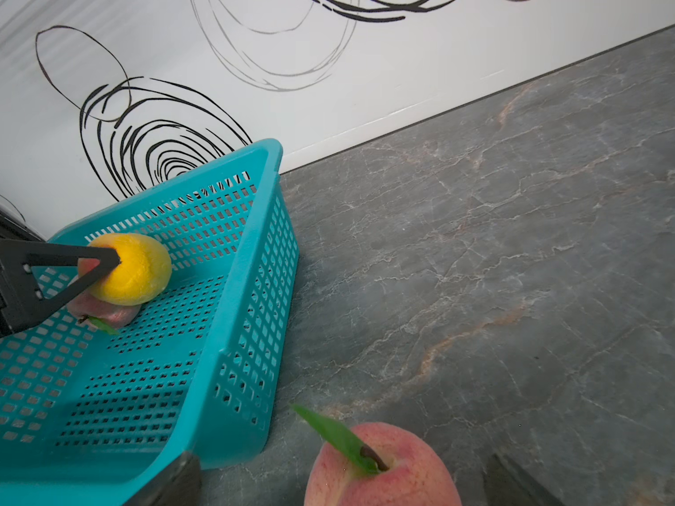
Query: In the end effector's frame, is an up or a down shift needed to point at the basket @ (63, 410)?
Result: For pointing at the basket @ (63, 410), the required vertical shift in gripper coordinates is down.
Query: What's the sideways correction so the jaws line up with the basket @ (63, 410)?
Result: It's 12.3 inches to the left.
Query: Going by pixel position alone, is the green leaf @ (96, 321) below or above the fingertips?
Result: In the image, the green leaf @ (96, 321) is above the fingertips.
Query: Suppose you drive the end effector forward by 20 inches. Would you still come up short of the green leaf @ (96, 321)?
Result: no
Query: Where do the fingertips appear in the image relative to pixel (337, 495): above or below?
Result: In the image, the fingertips are above pixel (337, 495).
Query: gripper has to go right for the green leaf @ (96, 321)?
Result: no
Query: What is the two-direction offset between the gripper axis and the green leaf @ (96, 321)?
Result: It's 11.3 inches to the left and 4.8 inches down.
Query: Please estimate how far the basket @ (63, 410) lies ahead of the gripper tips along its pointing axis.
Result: The basket @ (63, 410): 6.4 inches.
